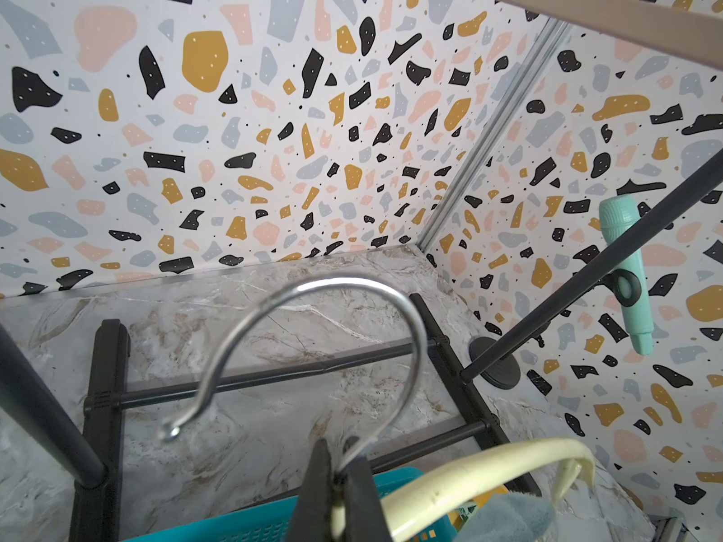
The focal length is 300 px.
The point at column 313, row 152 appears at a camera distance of 0.54 m.
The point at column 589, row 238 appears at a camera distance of 0.66 m.
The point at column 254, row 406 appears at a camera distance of 0.43 m.
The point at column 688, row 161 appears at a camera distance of 0.56 m.
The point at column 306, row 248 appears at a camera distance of 0.70 m.
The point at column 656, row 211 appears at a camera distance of 0.37 m.
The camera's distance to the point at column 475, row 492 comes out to 0.12 m.
